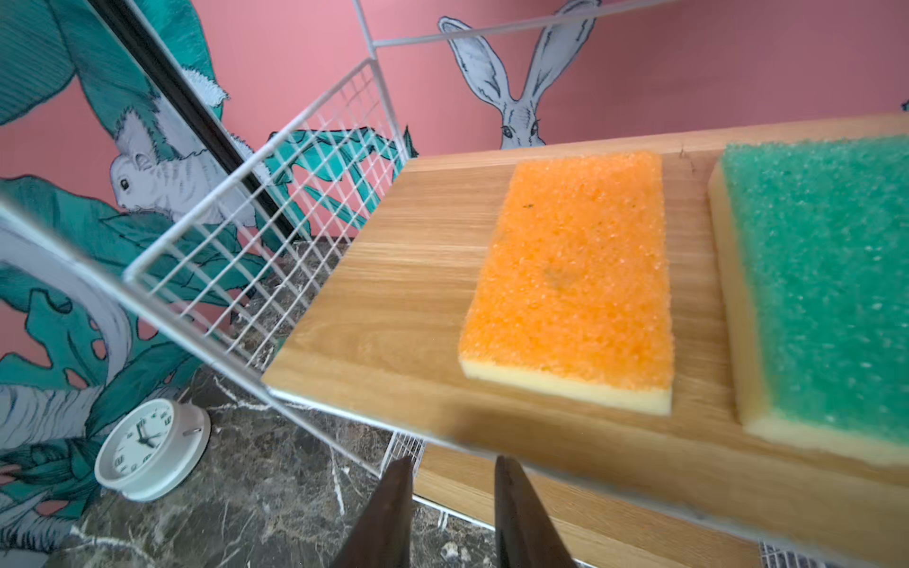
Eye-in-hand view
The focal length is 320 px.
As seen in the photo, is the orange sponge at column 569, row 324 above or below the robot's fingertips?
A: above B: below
A
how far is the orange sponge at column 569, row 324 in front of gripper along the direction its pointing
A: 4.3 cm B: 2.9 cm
B
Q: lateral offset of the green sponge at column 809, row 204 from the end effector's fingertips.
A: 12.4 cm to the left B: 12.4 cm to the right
B
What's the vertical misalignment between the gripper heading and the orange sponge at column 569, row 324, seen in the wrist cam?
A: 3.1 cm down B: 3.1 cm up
B
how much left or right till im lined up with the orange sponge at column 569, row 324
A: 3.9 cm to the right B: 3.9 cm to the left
A
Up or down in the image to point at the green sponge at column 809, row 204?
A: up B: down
A
